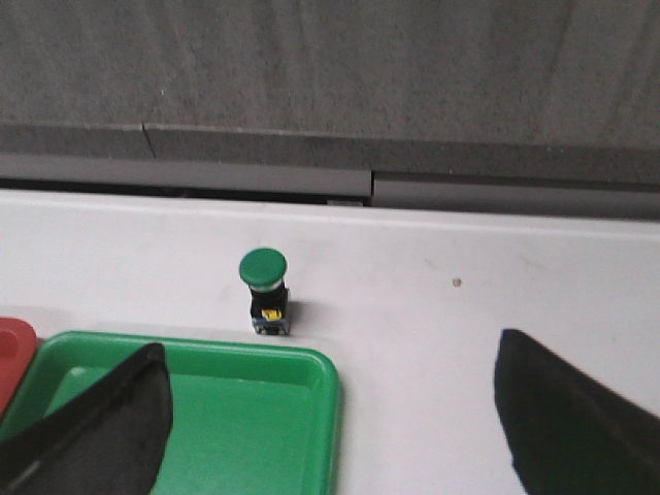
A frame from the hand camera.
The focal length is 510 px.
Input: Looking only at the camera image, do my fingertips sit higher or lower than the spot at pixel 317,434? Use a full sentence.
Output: The fingertips are higher in the camera image.
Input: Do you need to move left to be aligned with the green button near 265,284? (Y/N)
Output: Y.
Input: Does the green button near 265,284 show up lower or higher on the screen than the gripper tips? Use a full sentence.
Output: In the image, the green button near 265,284 appears higher than the gripper tips.
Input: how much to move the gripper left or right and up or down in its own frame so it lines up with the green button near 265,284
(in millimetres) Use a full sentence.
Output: Move the gripper 52 mm to the left and 102 mm down.
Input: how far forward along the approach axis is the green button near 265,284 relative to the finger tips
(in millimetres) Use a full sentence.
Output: Projected onto the approach axis, the distance from the fingertips to the green button near 265,284 comes to 256 mm.
